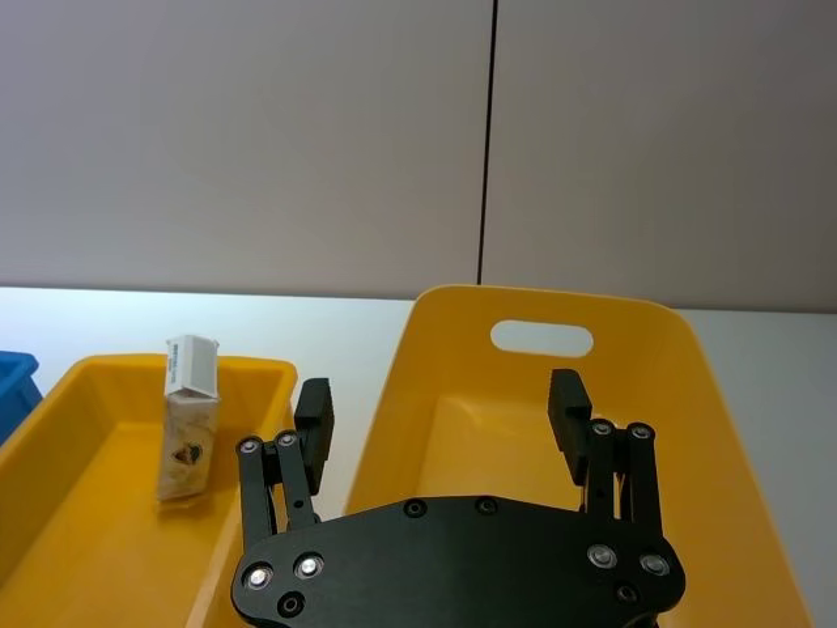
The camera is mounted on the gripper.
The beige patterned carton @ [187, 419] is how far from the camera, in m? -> That's 0.333 meters.
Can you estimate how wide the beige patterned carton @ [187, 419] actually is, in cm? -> Something like 3.0 centimeters.
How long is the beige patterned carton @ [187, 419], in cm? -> About 12.0 centimeters, I think.
